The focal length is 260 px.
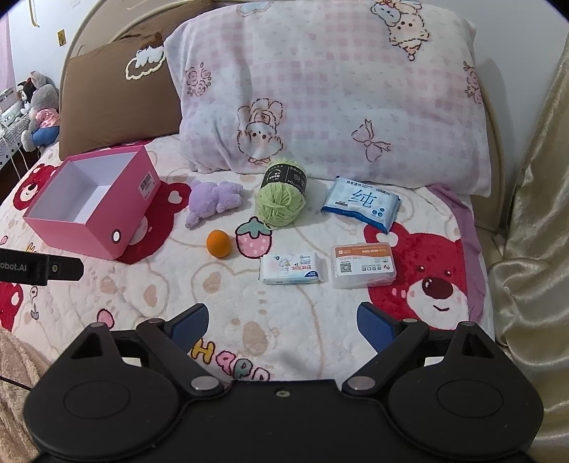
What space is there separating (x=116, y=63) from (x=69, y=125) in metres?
0.27

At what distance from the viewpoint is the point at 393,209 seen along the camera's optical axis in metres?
0.42

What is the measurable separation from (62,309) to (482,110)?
0.87 meters

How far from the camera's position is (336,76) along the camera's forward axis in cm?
39.6

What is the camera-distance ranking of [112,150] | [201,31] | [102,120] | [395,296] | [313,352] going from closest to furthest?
[313,352]
[395,296]
[201,31]
[112,150]
[102,120]

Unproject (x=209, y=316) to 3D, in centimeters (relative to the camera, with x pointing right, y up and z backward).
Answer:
(-10.3, -9.8, -35.5)

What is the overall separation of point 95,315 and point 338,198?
0.46 m

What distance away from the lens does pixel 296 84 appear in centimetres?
42.2

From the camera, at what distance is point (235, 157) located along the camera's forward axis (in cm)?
50.7

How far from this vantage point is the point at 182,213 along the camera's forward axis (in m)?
0.48

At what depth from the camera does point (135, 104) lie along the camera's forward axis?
551mm

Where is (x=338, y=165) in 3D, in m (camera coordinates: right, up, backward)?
(0.103, 0.150, -0.469)

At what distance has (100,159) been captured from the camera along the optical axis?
47.9 centimetres

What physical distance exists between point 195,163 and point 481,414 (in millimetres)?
584

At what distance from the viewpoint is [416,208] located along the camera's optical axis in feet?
1.44

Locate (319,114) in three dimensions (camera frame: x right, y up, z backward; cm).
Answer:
(6.6, 23.9, -43.5)

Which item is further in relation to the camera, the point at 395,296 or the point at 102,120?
the point at 102,120

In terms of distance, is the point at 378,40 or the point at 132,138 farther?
the point at 132,138

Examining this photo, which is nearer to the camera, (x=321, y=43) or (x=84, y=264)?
(x=321, y=43)

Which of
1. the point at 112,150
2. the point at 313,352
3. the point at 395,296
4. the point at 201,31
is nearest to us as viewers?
the point at 313,352

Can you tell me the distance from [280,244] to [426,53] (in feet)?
1.43

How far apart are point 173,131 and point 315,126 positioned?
1.333 ft

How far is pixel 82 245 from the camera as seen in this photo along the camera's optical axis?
0.40 metres
